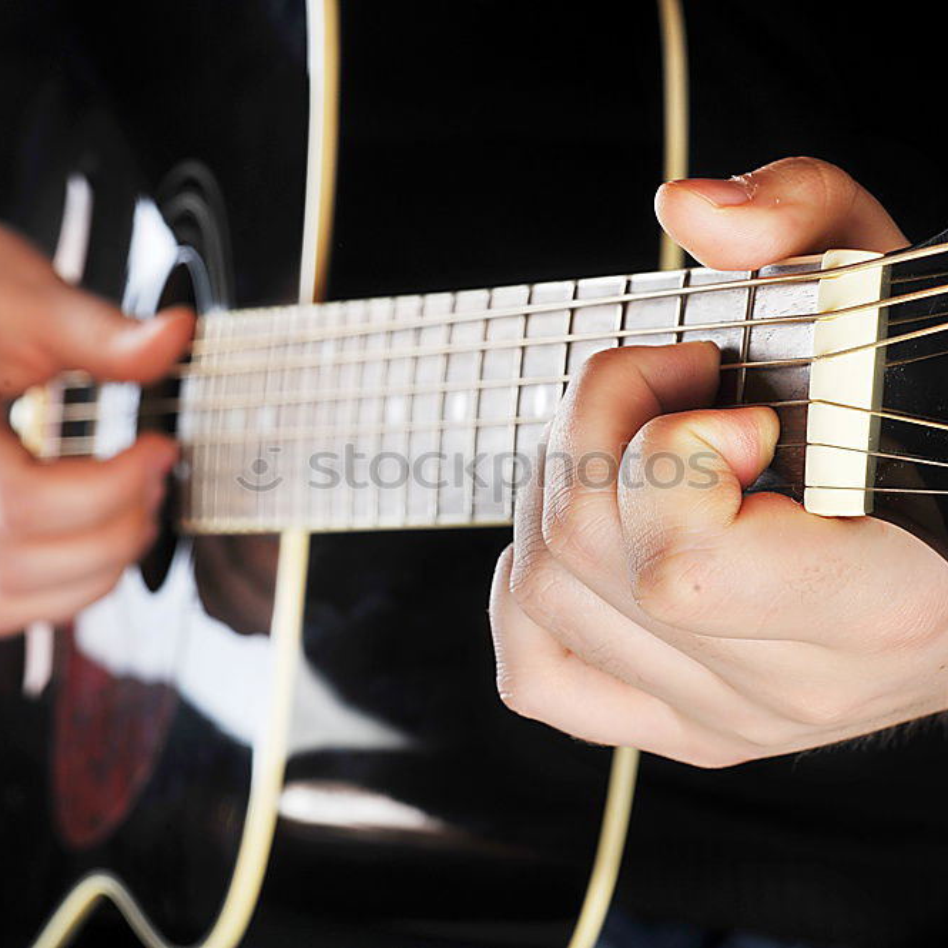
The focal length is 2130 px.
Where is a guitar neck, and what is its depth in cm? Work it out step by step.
Position in the image: (451, 391)
Endpoints: (183, 448), (816, 311)
Size in the image = √((816 − 183)² + (448 − 311)²) = 648 px
Real size ≈ 17.0 cm
Distance from the camera = focal length × real size / size in the image = 2130 × 17.0 / 648 = 55.9 cm
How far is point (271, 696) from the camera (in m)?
0.637
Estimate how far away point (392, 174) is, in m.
0.624
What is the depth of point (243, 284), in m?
0.678
